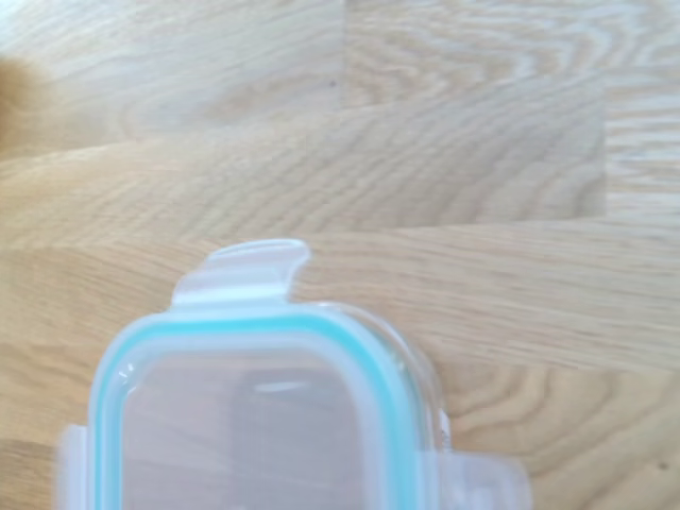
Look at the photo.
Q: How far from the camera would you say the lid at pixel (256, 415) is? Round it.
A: 26 centimeters or so.
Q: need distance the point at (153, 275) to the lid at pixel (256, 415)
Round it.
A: Straight line: 9 centimeters.
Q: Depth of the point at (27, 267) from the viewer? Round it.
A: Close to 34 centimeters.
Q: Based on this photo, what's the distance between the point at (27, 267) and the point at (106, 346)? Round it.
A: Around 7 centimeters.
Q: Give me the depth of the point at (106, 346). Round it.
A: The depth is 31 centimeters.
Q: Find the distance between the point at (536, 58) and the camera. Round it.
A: 23 centimeters from the camera.
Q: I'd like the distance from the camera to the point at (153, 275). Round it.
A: About 30 centimeters from the camera.
